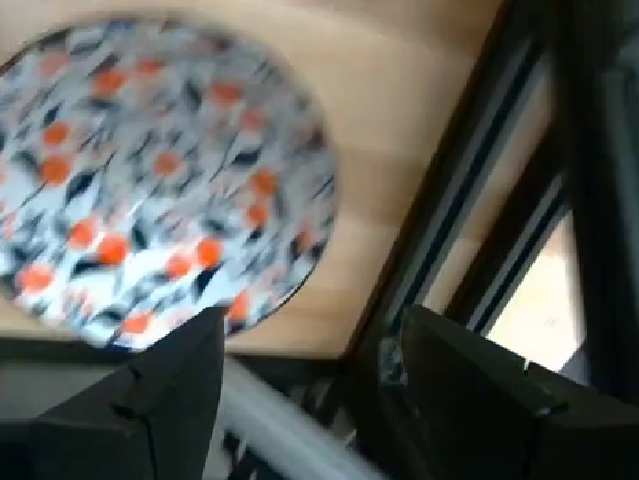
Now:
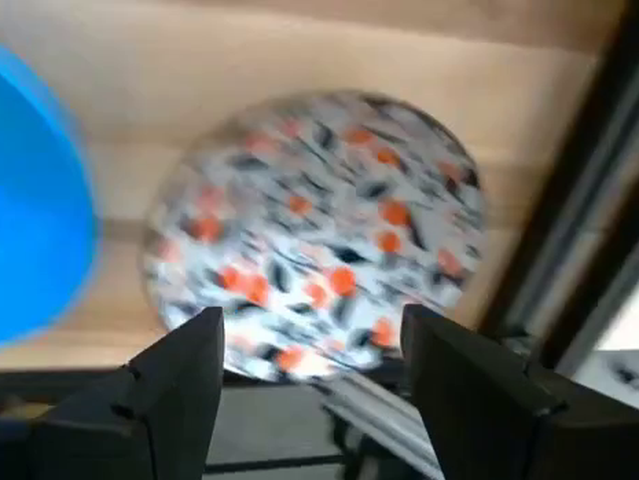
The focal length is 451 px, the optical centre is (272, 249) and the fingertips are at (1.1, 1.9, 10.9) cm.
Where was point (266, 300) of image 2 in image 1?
[118, 262]
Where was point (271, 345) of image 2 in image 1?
[117, 313]
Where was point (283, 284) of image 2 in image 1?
[140, 247]
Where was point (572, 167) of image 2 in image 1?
[447, 166]
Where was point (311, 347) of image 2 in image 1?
[162, 318]
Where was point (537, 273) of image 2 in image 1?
[414, 271]
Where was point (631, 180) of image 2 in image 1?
[501, 189]
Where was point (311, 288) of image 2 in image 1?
[170, 256]
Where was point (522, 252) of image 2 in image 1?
[404, 249]
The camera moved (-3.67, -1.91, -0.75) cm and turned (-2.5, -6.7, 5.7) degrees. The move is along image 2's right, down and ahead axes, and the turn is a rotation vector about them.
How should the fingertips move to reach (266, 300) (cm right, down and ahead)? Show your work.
Match in image 1: (118, 262)
Lens distortion: small
Corrected for the turn = (118, 262) rotated by (2.5, 6.7, -5.7) degrees = (176, 254)
Disparity in x = 176 - 266 = -90 px
Pixels from centre = 176 - 272 = -96 px
Depth = (focal length * move right - pixels from centre * move ahead) / disparity = (451 * (-3.67) - (-96) * (-0.75)) / (-90) = (-1655.17 - 72) / (-90) = -1727.17 / (-90) = 19.2 cm
Right of the camera = (x - centre x) * depth / focal length = (266 - 272) * 19.2 / 451 = -0.3 cm
Down from the camera = (y - centre y) * depth / focal length = (300 - 249) * 19.2 / 451 = 2.2 cm
Offset = (right, down, depth) - fingertips = (-0.3, 2.2, 19.2) - (1.1, 1.9, 10.9) = (-1.4, 0.3, 8.3) cm
Is that point where the fingertips would close? no
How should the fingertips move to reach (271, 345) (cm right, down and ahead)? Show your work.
Match in image 1: (117, 313)
Lens distortion: small
Corrected for the turn = (117, 313) rotated by (2.5, 6.7, -5.7) degrees = (180, 303)
Disparity in x = 180 - 271 = -91 px
Pixels from centre = 180 - 272 = -92 px
Depth = (focal length * move right - pixels from centre * move ahead) / disparity = (451 * (-3.67) - (-92) * (-0.75)) / (-91) = (-1655.17 - 69) / (-91) = -1724.17 / (-91) = 18.9 cm
Right of the camera = (x - centre x) * depth / focal length = (271 - 272) * 18.9 / 451 = 0.0 cm
Down from the camera = (y - centre y) * depth / focal length = (345 - 249) * 18.9 / 451 = 4.0 cm
Offset = (right, down, depth) - fingertips = (0.0, 4.0, 18.9) - (1.1, 1.9, 10.9) = (-1.1, 2.1, 8.0) cm
Is that point where the fingertips would close? no
